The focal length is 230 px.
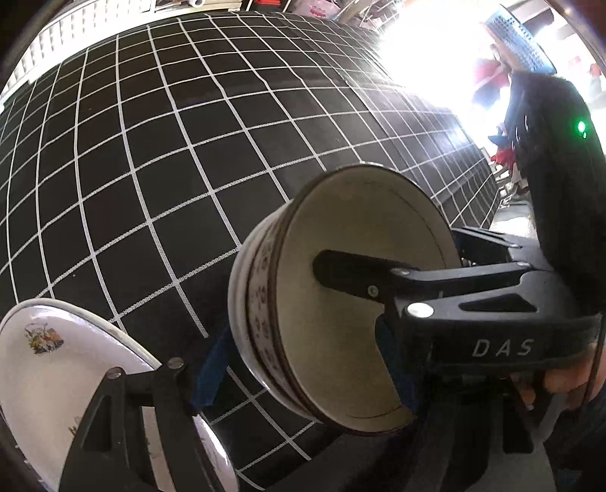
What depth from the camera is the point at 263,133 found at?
156 mm

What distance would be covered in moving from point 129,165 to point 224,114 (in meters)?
0.08

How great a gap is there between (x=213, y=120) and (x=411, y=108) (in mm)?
291

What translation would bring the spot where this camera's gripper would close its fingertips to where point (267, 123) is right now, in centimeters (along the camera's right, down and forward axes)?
(-3.0, -13.7, 2.9)

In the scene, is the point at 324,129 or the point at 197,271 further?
the point at 324,129

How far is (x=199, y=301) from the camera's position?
0.12 m

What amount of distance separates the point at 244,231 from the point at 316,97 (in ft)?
0.52

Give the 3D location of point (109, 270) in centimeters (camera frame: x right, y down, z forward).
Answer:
(-11.2, 1.0, 9.6)

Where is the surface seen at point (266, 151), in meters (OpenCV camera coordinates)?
(-0.029, -0.074, 0.154)

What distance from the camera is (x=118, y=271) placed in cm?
9.8

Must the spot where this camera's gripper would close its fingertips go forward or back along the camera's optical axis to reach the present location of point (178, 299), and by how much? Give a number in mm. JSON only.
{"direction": "back", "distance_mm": 20}

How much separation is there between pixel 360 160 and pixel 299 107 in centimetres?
7.4

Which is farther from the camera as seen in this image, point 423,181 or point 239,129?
point 423,181

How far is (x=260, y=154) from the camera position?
151 mm

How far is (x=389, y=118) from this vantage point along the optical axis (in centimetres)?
23.4

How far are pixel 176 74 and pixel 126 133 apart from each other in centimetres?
7.9

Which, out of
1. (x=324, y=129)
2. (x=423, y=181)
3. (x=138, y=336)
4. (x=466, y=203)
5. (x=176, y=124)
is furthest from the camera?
(x=466, y=203)

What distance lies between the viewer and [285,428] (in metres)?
0.11

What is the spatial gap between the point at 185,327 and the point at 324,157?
6.13 inches

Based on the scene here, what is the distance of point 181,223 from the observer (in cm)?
12.0

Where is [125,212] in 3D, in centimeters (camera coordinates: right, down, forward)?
(-10.8, -2.5, 10.6)

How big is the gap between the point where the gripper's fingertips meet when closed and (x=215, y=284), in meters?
0.05

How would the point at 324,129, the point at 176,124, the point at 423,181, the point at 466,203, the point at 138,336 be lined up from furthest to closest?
the point at 466,203
the point at 423,181
the point at 324,129
the point at 176,124
the point at 138,336

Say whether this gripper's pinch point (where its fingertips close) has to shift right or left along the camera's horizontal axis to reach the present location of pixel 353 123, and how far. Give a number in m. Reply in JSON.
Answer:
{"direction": "right", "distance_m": 0.048}

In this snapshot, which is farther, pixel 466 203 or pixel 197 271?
pixel 466 203

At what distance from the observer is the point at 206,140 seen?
0.14 metres

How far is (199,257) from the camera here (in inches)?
4.73
